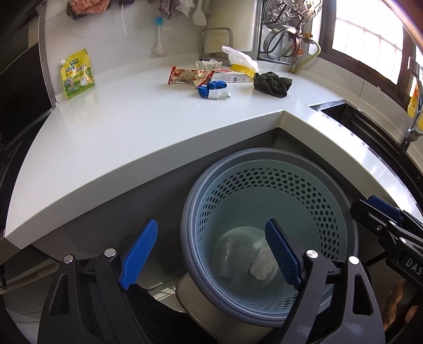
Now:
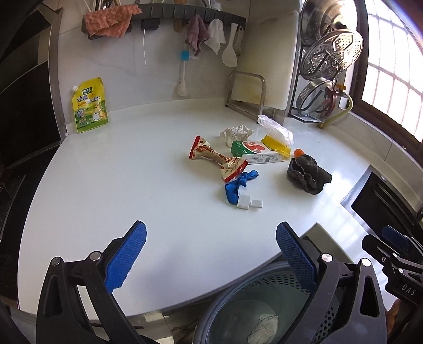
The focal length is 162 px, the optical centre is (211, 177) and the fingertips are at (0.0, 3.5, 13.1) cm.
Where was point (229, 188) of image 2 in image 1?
[201, 88]
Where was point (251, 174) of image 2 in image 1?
[220, 83]
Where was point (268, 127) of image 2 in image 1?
[232, 54]
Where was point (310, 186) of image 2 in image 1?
[273, 89]
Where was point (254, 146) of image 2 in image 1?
[222, 70]
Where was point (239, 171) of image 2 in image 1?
[209, 78]
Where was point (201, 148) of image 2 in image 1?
[177, 71]
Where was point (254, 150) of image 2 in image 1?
[222, 72]
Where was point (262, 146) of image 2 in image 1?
[230, 70]
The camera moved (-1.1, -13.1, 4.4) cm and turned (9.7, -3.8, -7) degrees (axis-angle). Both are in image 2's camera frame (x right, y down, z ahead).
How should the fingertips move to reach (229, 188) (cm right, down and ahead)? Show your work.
Match in image 1: (201, 88)
Lens distortion: too large to triangulate
Depth by eye ~ 23.8 cm
Right of the camera = (x - centre x) * depth / focal length = (229 - 211) * 23.8 / 162 = 2.6 cm
Down from the camera = (y - centre y) * depth / focal length = (188 - 177) * 23.8 / 162 = 1.6 cm
Offset = (right, down, depth) - fingertips = (2.6, 1.6, 23.8) - (0.0, 3.5, 13.1) = (2.6, -1.9, 10.7) cm
Between the fingers? no
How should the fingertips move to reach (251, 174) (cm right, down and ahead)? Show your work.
Match in image 1: (220, 83)
Lens distortion: too large to triangulate
Depth by eye ~ 27.2 cm
Right of the camera ~ 6.9 cm
Down from the camera ~ -0.4 cm
Offset = (right, down, depth) - fingertips = (6.9, -0.4, 27.2) - (0.0, 3.5, 13.1) = (6.9, -3.9, 14.1) cm
Between the fingers? no
